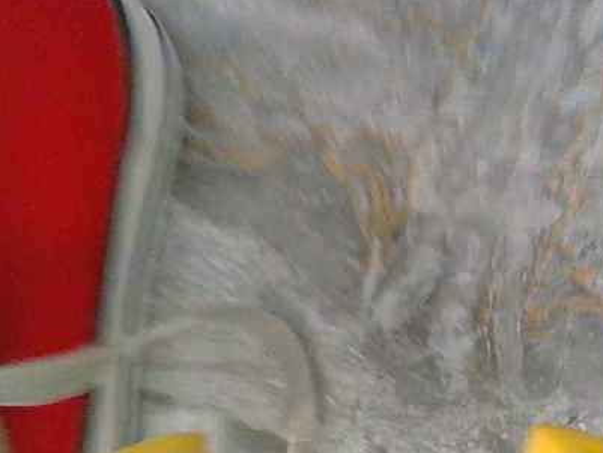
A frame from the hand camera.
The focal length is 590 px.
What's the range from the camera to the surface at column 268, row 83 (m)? 0.166m
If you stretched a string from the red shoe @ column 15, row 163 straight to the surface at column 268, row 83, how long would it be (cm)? 6.6cm
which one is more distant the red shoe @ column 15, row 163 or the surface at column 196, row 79 the surface at column 196, row 79
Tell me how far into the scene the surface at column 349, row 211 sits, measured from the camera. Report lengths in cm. 16.0cm
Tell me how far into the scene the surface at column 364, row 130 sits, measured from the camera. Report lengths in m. 0.160m
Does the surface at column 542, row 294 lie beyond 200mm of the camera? nope
